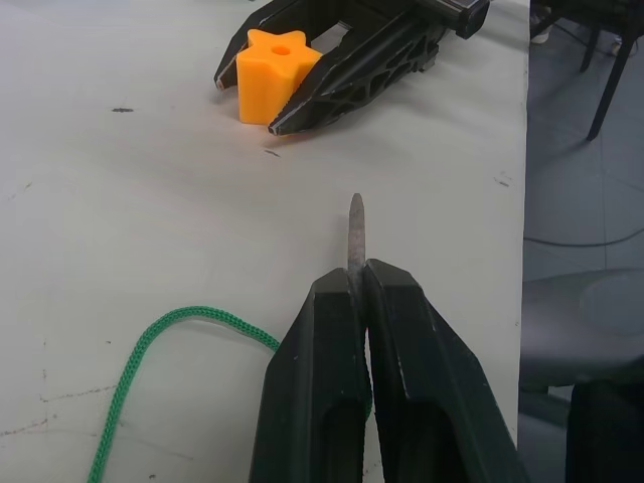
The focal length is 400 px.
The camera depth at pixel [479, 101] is 19.8 cm.
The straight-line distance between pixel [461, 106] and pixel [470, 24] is 4.6 cm.
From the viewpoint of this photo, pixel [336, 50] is 15.1 cm away.
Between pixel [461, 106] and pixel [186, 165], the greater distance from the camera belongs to pixel [461, 106].
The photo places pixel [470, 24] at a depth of 15.3 cm.
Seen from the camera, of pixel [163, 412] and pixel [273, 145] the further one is pixel [273, 145].
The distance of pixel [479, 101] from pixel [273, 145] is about 11.0 cm.
